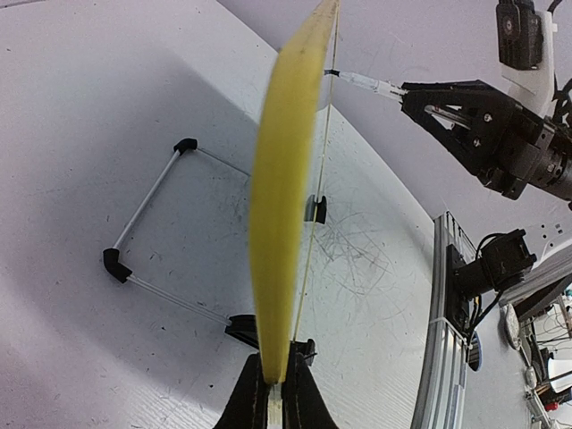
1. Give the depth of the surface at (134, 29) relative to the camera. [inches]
It's roughly 13.3 inches from the lens.
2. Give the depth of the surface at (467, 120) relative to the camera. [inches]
7.4 inches or so.
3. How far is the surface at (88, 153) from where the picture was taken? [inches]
It's about 8.6 inches away.
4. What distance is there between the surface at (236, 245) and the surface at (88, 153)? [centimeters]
My estimate is 15.3 centimeters.
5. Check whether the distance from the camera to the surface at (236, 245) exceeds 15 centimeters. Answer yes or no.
Yes.
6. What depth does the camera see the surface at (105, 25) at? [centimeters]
30.8 centimeters from the camera.
